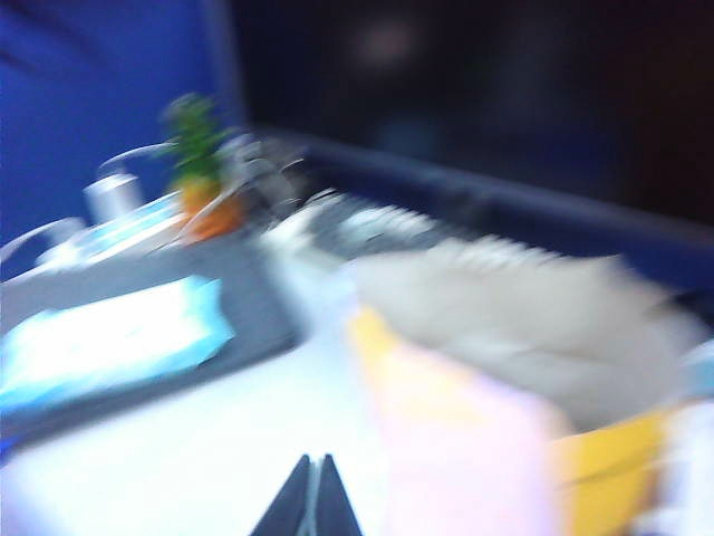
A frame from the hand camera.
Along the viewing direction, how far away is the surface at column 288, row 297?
67.0 centimeters
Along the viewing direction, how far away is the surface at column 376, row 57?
56.4 centimeters
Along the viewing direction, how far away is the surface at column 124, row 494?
47.5 centimeters
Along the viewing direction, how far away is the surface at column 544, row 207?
53.4 centimeters
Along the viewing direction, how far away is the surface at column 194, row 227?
79.2 centimeters
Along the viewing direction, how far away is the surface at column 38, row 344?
54.8 centimeters
